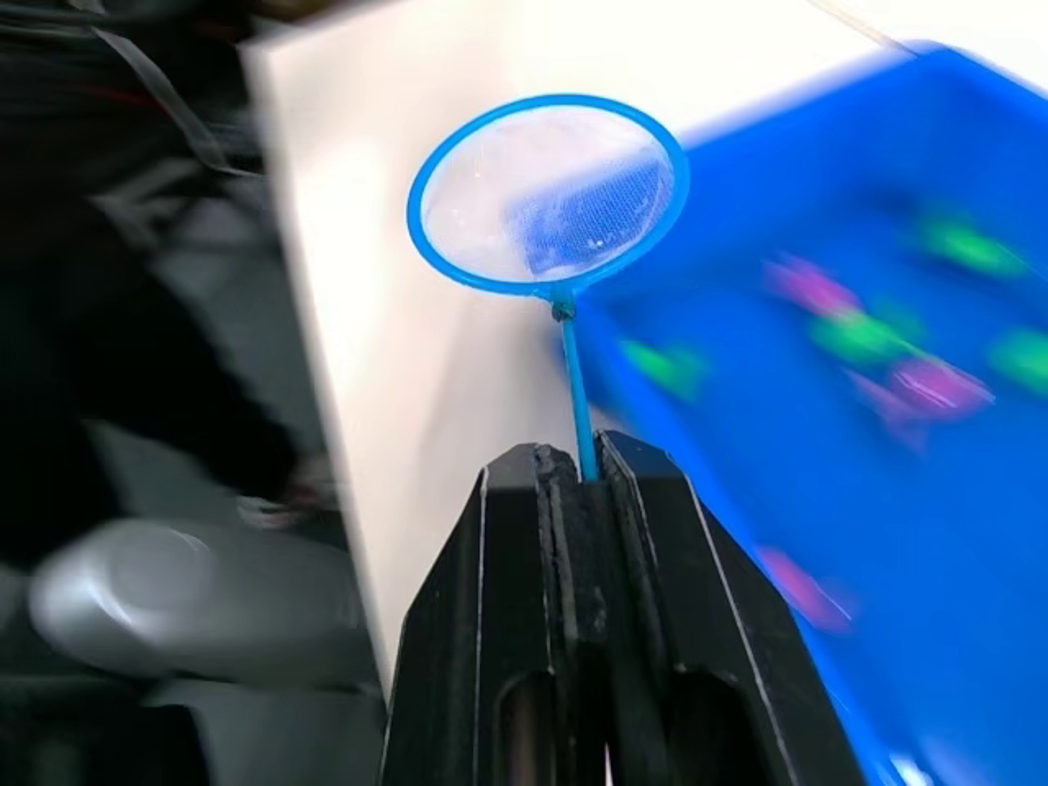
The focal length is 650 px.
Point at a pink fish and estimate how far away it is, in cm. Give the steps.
Position in the image: (795, 279)
Endpoints: (766, 263), (853, 310)
Size in the image = sqrt((853 - 766)^2 + (310 - 263)^2) = 99 px
Real size: about 4.2 cm
Depth = focal length * real size / size in the image = 650 * 4.2 / 99 = 27.6 cm
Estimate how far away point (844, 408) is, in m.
0.254
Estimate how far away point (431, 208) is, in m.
0.175
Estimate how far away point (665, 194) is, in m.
0.163
